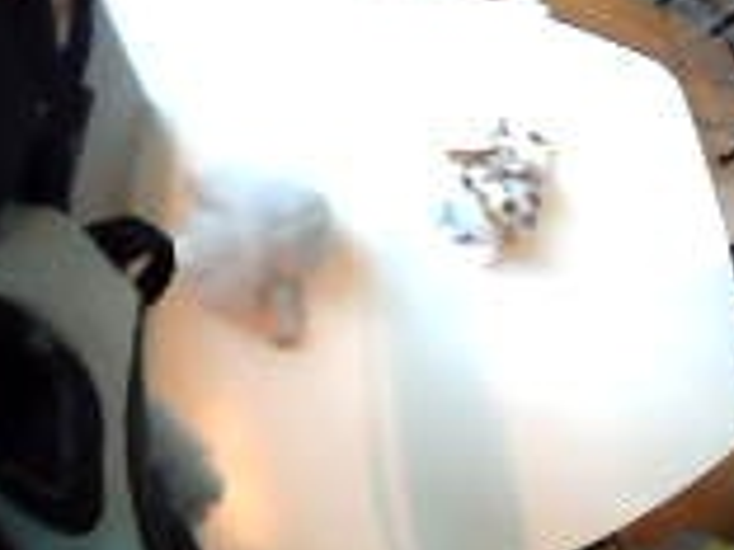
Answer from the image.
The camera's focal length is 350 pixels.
The distance from the camera to the surface at (209,383) is 0.353 m.
Measured in 3D, the distance from the surface at (209,383) to the surface at (670,143) is 0.738 m.
The camera is separated from the surface at (684,39) by 1.321 m.
The segment joining the surface at (256,54) and the surface at (576,176) has a length of 0.448 m.
Relative to the camera, the surface at (670,143) sits at a depth of 0.420 m.
Measured from the camera, the surface at (708,359) is 0.363 m away.
